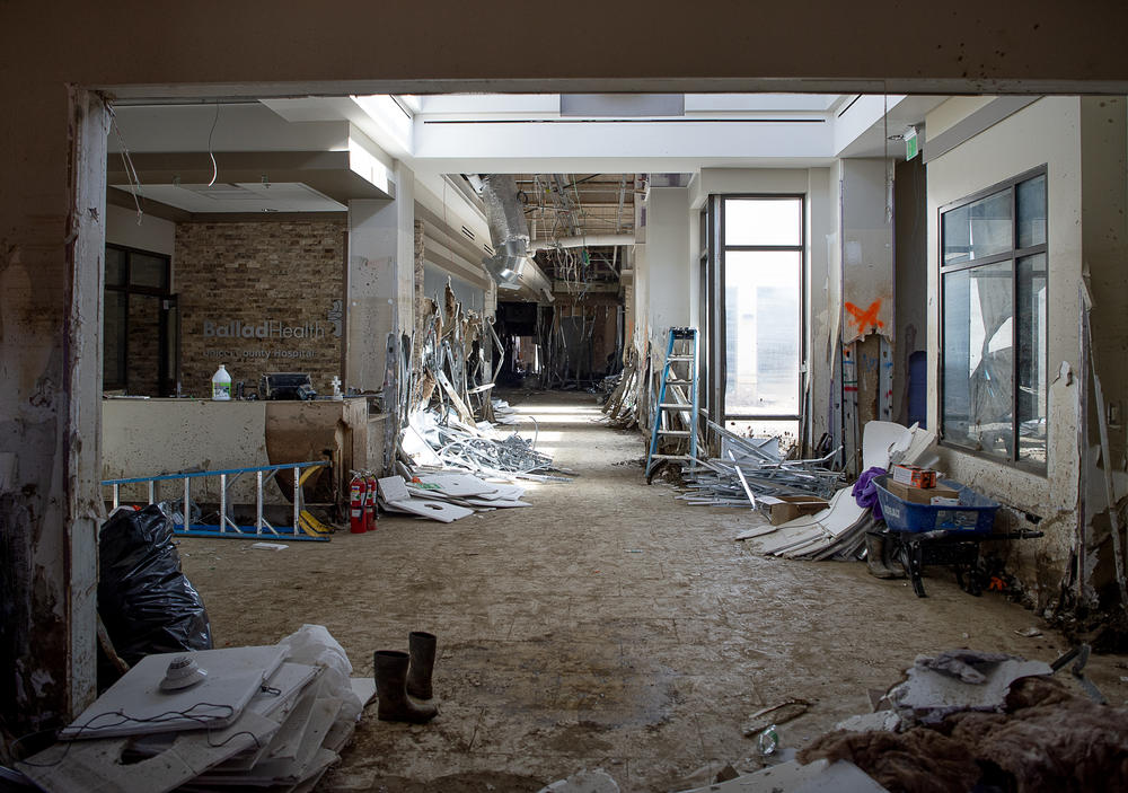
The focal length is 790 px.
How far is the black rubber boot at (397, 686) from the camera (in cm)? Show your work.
Opposite edges: (404, 651), (404, 723)
Physical size ≈ 28.1 cm
Apparent size = 723 - 651 = 72 px
Distance = focal length · physical size / apparent size = 790 · 28.1 / 72 = 308.3 cm
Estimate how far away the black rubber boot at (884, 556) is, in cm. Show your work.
Opposite edges: (868, 532), (890, 579)
Physical size ≈ 36.1 cm
Apparent size = √((890 - 868)² + (579 - 532)²) = 52 px
Distance = focal length · physical size / apparent size = 790 · 36.1 / 52 = 548.4 cm
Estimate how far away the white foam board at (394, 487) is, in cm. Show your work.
Opposite edges: (378, 492), (407, 486)
Physical size ≈ 28.9 cm
Apparent size = √((407 - 378)² + (492 - 486)²) = 30 px
Distance = focal length · physical size / apparent size = 790 · 28.9 / 30 = 761.0 cm
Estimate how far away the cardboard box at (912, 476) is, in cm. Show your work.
Opposite edges: (892, 473), (937, 480)
Physical size ≈ 29.4 cm
Apparent size = √((937 - 892)² + (480 - 473)²) = 46 px
Distance = focal length · physical size / apparent size = 790 · 29.4 / 46 = 504.9 cm
